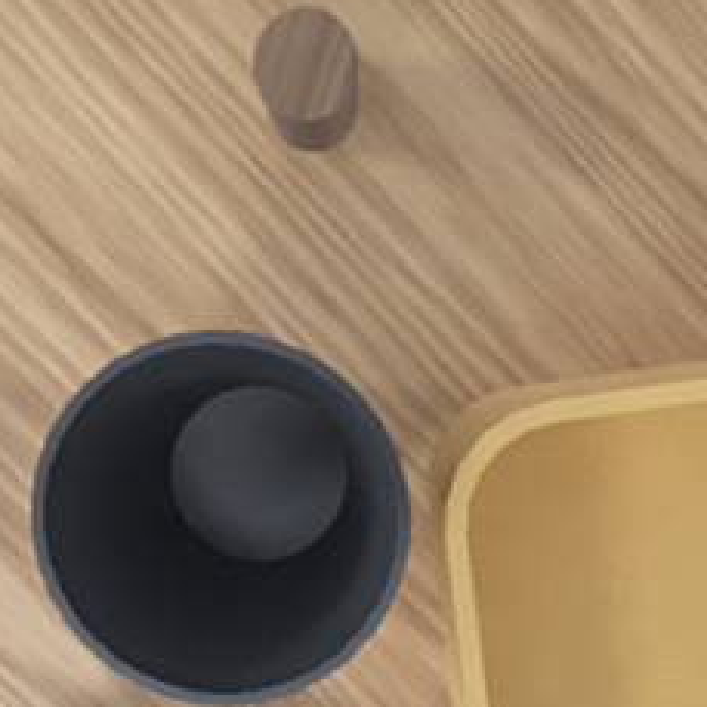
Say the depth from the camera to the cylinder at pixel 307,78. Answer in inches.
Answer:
11.7 inches
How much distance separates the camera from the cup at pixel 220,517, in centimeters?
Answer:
34.2 centimeters
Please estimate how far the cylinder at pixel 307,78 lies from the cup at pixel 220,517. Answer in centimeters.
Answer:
13.7 centimeters
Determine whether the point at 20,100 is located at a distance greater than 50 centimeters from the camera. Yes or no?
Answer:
no
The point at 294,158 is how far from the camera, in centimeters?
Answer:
34.5 centimeters
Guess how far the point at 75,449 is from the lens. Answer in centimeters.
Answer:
25.6 centimeters
